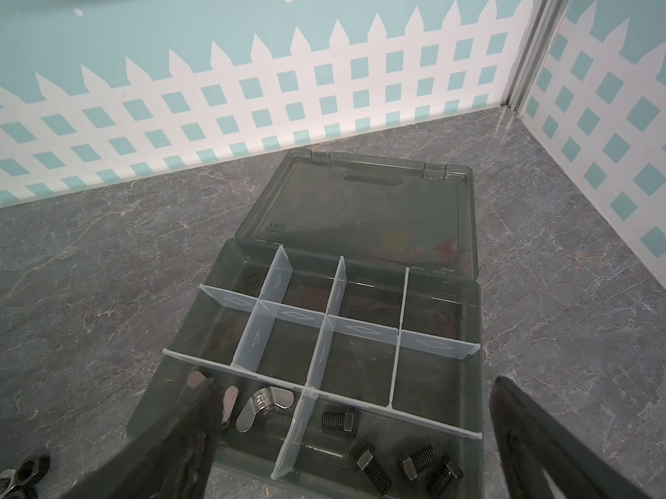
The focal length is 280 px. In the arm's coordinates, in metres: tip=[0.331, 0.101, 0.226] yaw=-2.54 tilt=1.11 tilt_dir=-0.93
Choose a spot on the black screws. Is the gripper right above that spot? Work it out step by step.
Black screws: at (418, 462)
Spot straight below the gripper: (376, 443)
Error right in the picture ≈ 0.036 m
Error up in the picture ≈ -0.014 m
Picture right, in the arm's axes = (cos(yaw), sin(yaw)) = (cos(-2.54), sin(-2.54)) = (-0.824, -0.566)
Picture up, in the arm's axes = (-sin(yaw), cos(yaw)) = (0.566, -0.824)
Move = error right × picture right + error up × picture up = 0.036 × (-0.824, -0.566) + (-0.014) × (0.566, -0.824) = (-0.038, -0.009) m
Goal = tip + move = (0.331, 0.101) + (-0.038, -0.009) = (0.293, 0.092) m
Length of the move = √((-0.038)² + (-0.009)²) = 0.039 m
Lined up (within 0.02 m)? 0.039 ≥ 0.02, so no
